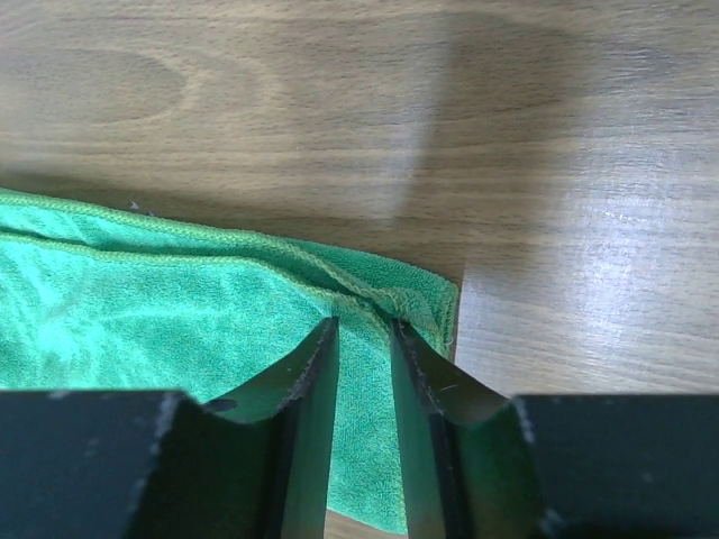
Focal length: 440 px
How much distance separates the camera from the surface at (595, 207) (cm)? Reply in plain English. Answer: 13.4 cm or so.
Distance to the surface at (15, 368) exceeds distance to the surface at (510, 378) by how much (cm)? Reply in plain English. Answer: Just about 9.8 cm.
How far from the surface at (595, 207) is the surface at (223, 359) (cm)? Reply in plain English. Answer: They're about 16.7 cm apart.
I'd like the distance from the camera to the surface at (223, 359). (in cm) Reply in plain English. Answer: The surface at (223, 359) sits about 20.4 cm away.
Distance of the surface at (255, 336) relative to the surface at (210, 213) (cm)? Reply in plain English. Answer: 5.7 cm or so.
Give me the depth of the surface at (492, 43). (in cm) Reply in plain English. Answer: It's roughly 12.4 cm from the lens.
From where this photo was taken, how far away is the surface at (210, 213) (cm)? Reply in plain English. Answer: The surface at (210, 213) sits about 18.8 cm away.
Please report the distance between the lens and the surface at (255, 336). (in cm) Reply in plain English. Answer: 19.3 cm, roughly.
